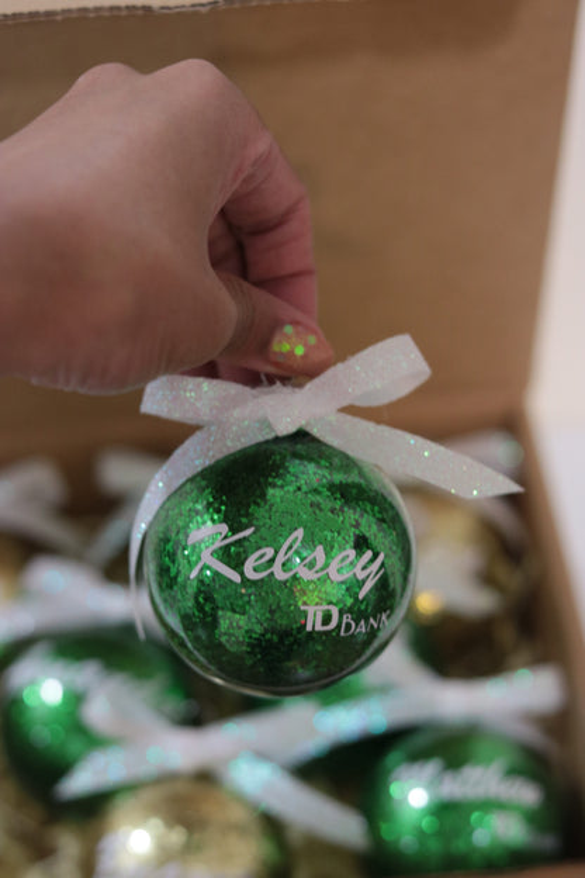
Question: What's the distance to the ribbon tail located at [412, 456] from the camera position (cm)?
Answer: roughly 40.3 cm

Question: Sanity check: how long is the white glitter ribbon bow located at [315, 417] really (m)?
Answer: roughly 0.115 m

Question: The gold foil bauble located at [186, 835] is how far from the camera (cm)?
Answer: roughly 51.1 cm

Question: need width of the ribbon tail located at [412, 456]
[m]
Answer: roughly 0.013 m

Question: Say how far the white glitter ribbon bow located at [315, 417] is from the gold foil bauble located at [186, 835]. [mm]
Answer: roughly 205 mm

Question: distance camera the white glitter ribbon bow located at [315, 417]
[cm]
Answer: roughly 39.7 cm

